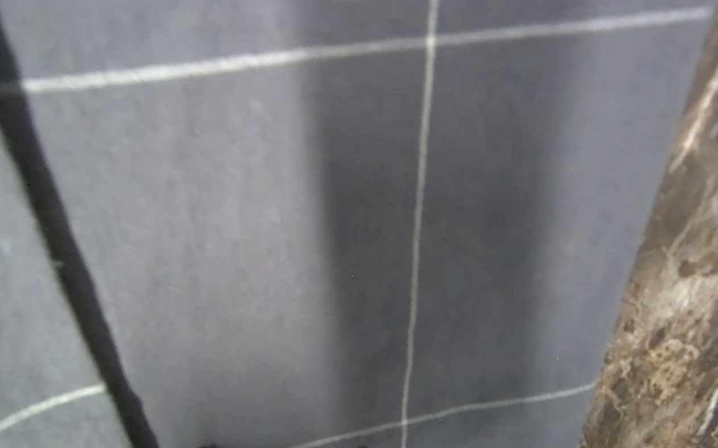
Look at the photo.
Estimate how far the fabric located at (243,254) lies from point (142,50) in the physical scene. 0.039 m.
Is it the case that the fabric located at (243,254) is closer to the camera than point (142,50)? Answer yes or no. No.
Find the depth of point (220,60). 0.062 m.
Has point (617,168) got more than 0.25 m of space between it and the camera? Answer yes or no. No.
depth from camera for point (175,56) 0.059 m.
From where this photo was taken, how far away is point (403,315)? 0.100 m.
What distance separates point (523,255) from the camera? 0.107 m.
